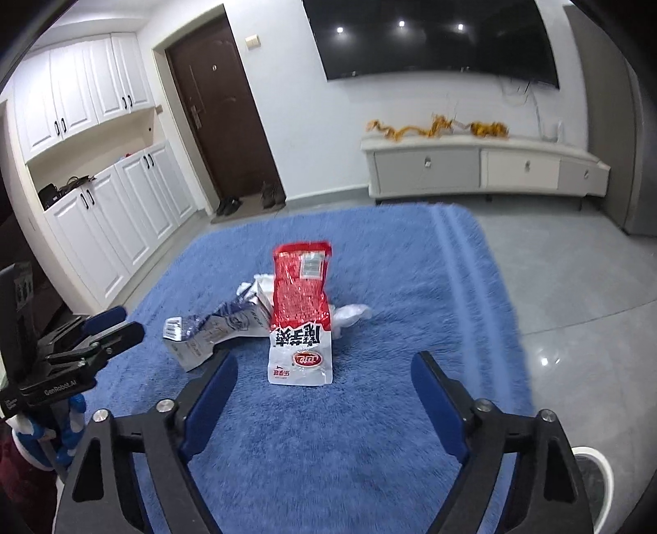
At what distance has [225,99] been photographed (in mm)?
1697

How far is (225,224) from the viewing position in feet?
6.349

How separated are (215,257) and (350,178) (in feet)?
4.363

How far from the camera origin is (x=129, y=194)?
57.14 inches

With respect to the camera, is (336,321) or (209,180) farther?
(209,180)

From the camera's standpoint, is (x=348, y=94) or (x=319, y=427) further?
(x=348, y=94)

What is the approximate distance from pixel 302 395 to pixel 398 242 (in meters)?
0.234

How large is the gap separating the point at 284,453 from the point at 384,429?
79 mm

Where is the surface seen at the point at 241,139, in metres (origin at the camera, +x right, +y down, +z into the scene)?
(-0.773, -1.357, 1.969)

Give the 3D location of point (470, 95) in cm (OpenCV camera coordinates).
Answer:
(86.4, -113.2, 98.5)

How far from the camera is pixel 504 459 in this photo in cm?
11.2

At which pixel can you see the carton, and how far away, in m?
(214,331), 0.244 m

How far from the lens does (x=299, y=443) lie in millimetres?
168

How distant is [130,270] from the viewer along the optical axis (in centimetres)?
151.3

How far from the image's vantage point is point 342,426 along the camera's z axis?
0.172m

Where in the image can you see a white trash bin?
(596,473)

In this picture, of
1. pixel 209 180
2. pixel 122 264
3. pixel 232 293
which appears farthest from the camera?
pixel 209 180

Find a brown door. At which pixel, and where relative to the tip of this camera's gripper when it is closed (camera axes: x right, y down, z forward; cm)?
[222, 111], offset (-95.0, -165.2, 165.3)

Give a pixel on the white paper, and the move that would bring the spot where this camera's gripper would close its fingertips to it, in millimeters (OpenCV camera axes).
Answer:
[349, 314], offset (21, -11, 92)

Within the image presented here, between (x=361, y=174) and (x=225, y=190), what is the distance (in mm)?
1568

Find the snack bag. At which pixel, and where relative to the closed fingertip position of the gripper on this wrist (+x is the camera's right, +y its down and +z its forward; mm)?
[302, 312], offset (-21, -12, 98)

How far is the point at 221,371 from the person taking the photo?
94mm
